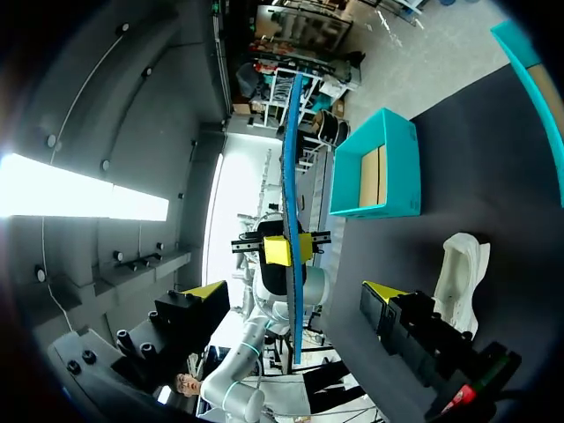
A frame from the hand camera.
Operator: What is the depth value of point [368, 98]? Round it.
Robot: Roughly 217 cm.
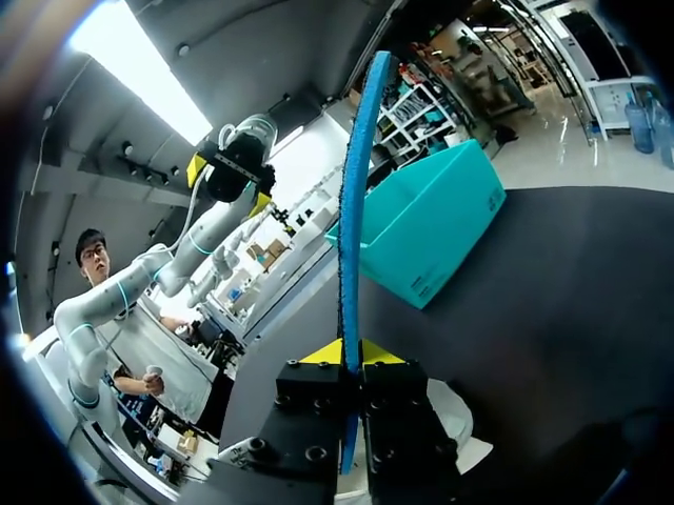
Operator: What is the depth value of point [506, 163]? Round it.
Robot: Roughly 203 cm.
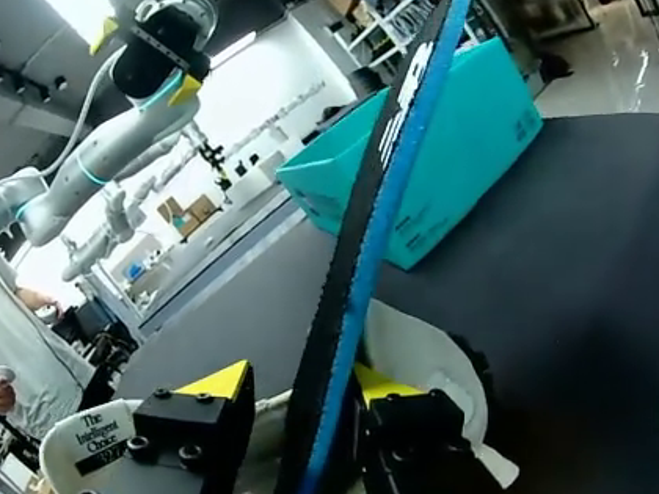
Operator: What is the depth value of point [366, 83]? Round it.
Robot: Roughly 419 cm.
